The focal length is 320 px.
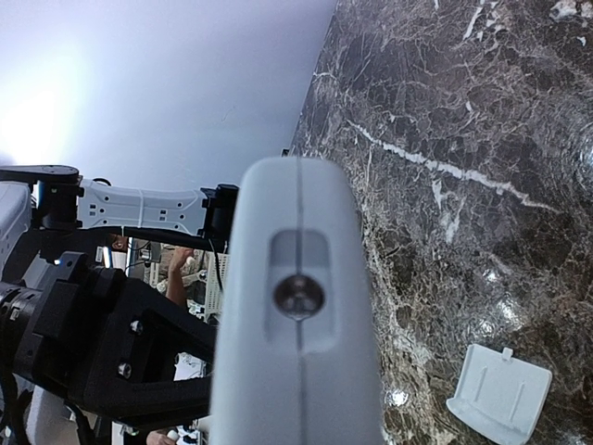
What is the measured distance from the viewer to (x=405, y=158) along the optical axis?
0.728ft

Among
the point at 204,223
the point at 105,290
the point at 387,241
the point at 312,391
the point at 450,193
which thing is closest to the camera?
the point at 312,391

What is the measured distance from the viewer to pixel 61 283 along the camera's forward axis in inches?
4.44

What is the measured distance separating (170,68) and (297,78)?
10.31 inches

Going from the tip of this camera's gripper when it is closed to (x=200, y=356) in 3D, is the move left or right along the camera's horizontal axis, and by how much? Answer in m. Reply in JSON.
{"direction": "left", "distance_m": 0.044}

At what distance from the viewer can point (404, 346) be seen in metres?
0.183

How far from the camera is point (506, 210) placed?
0.126 m

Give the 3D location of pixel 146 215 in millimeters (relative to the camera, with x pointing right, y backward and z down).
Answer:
(-201, -423, -11)

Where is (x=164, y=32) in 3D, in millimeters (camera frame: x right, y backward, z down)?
(-243, -516, -374)

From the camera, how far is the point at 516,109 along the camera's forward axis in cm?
12.2

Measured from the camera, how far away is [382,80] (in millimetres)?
274

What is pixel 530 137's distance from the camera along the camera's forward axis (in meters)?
0.114

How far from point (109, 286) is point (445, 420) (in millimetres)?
139

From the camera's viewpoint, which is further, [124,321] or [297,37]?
[297,37]

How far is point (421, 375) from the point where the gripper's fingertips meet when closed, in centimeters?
10.9

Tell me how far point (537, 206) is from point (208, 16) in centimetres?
61.5

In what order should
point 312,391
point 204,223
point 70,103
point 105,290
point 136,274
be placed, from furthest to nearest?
1. point 136,274
2. point 70,103
3. point 204,223
4. point 105,290
5. point 312,391

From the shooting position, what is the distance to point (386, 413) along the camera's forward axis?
18.0 cm

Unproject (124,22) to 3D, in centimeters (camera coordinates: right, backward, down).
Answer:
(-32.5, -48.8, -39.9)

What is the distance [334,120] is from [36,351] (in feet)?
1.287

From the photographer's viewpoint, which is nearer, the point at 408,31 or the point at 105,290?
the point at 105,290

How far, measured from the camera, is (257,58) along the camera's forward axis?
56.8 cm

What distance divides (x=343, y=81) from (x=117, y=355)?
1.279 ft

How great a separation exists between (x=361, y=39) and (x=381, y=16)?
0.049 metres

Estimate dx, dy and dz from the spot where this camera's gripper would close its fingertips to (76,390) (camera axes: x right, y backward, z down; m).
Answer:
(-0.090, -0.007, 0.019)

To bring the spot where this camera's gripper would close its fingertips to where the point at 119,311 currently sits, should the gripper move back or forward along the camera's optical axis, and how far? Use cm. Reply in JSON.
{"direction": "forward", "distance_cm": 3.4}

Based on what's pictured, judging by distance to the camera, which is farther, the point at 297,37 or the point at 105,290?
the point at 297,37
